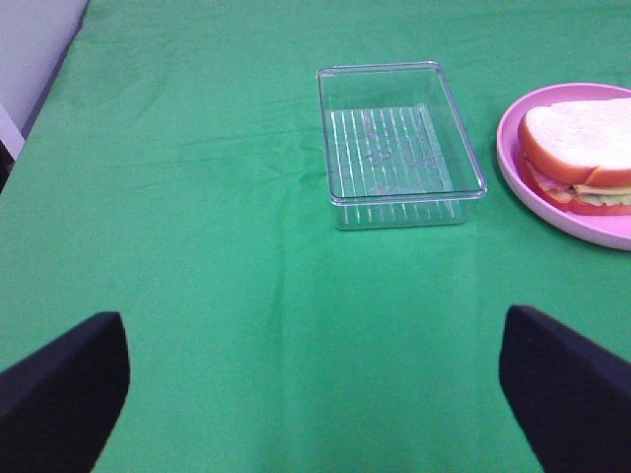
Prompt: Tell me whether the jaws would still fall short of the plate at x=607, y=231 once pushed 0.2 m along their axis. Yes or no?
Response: yes

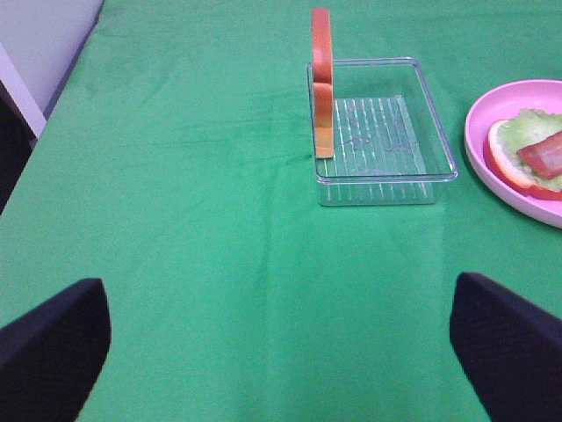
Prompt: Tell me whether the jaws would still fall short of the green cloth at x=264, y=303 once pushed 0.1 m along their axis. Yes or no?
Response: yes

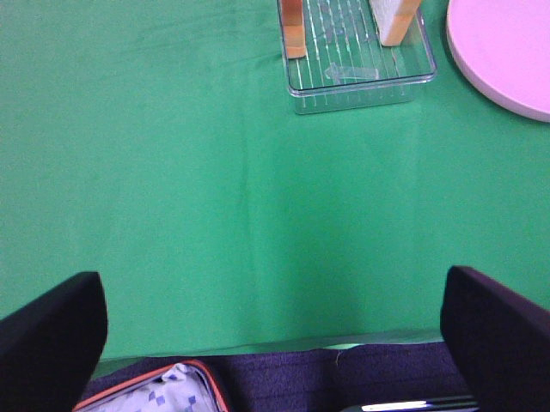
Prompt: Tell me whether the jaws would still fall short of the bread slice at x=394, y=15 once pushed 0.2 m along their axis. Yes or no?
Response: yes

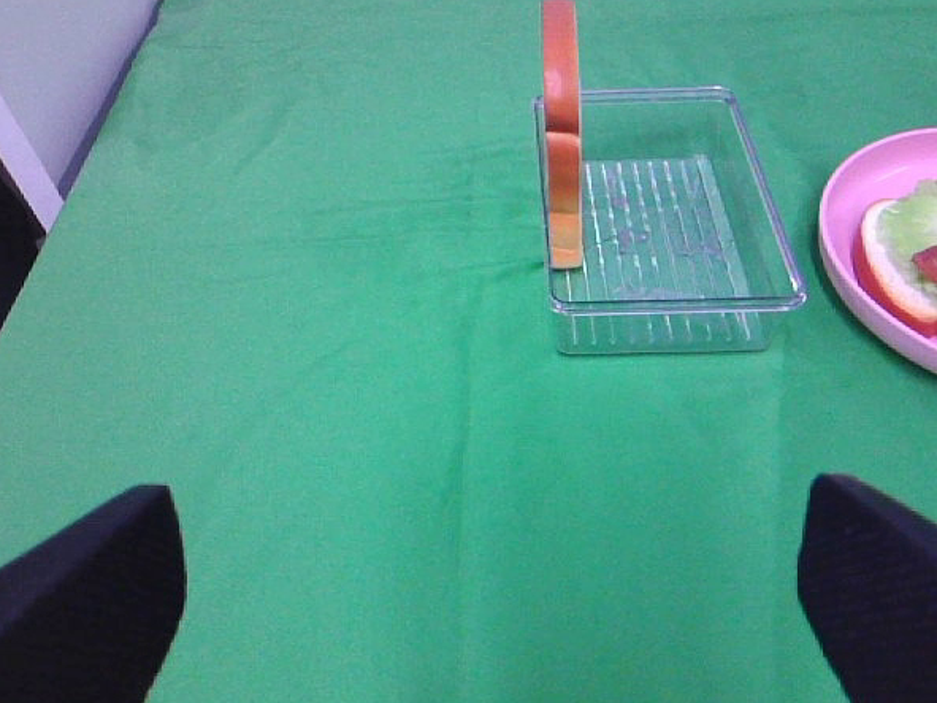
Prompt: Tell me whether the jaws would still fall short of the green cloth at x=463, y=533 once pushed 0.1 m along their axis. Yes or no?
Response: yes

